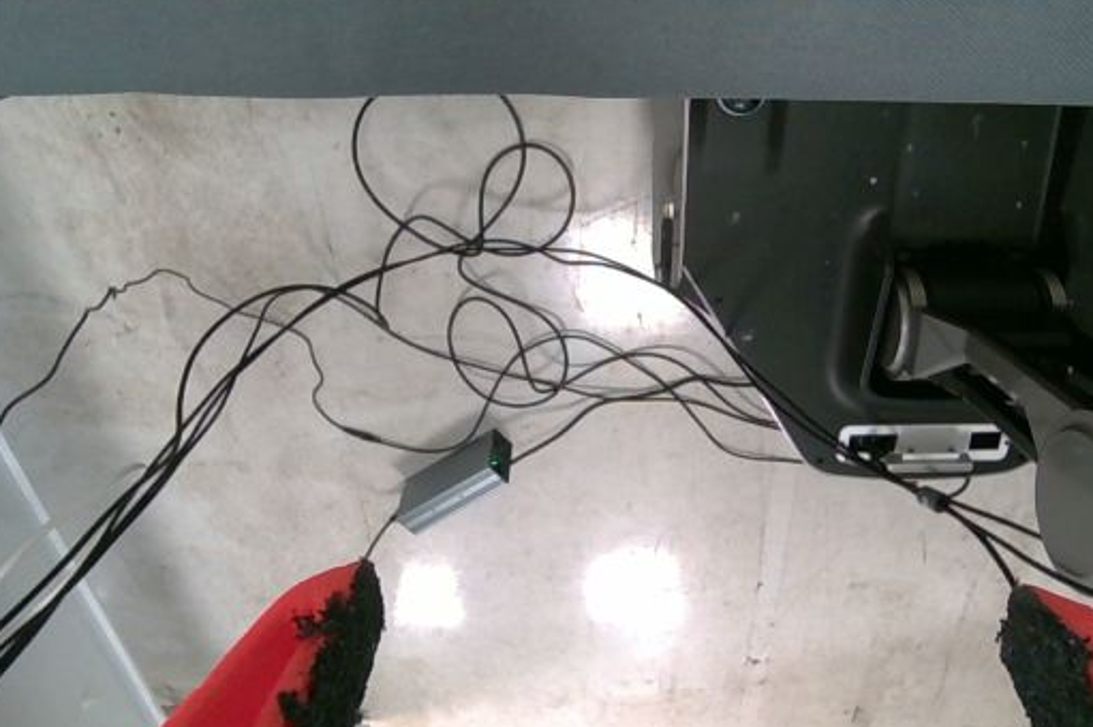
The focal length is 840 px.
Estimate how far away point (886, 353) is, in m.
0.91
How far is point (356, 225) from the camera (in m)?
1.17
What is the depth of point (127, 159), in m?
1.10
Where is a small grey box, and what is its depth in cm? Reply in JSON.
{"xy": [478, 467], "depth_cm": 134.6}
